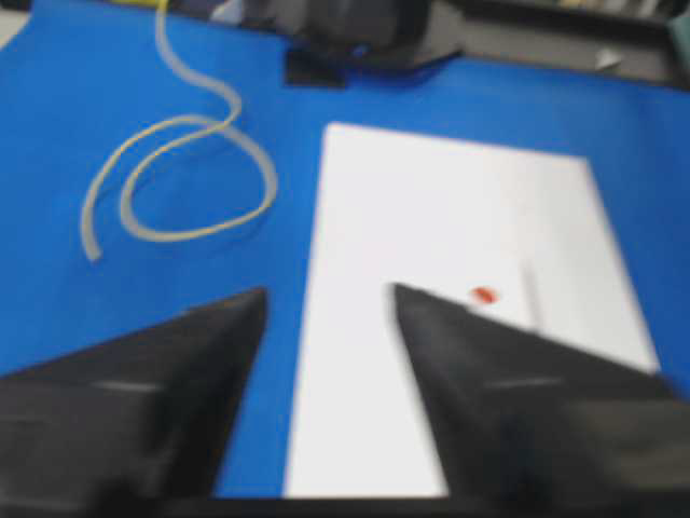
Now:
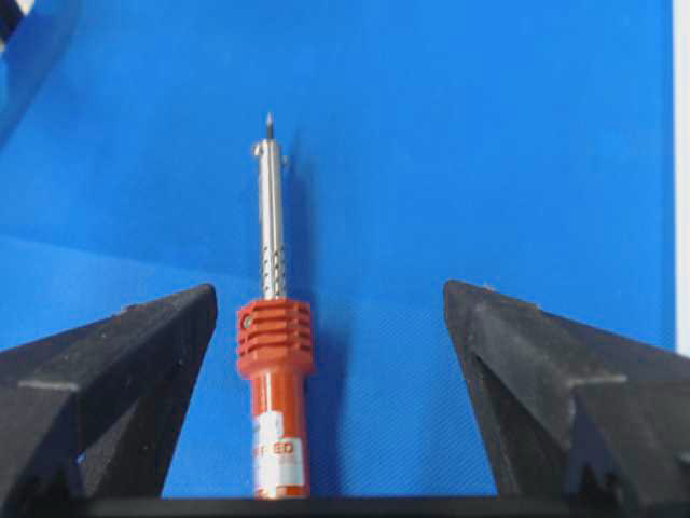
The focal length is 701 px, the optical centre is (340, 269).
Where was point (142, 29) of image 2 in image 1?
out of view
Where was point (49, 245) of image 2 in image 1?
out of view
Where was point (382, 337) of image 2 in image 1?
out of view
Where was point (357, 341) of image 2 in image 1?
out of view
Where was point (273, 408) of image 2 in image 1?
out of view
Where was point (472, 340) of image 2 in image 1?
on the gripper
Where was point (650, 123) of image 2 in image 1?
[278, 395]
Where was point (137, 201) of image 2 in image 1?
out of view
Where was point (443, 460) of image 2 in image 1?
out of view
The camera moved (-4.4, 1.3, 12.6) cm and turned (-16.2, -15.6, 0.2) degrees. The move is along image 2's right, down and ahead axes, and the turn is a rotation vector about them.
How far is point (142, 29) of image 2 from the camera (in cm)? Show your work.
Same point in image 1: out of view, so can't triangulate
Depth ≈ 31.3 cm
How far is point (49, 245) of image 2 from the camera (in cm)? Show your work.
Same point in image 1: out of view, so can't triangulate
Depth ≈ 25.7 cm
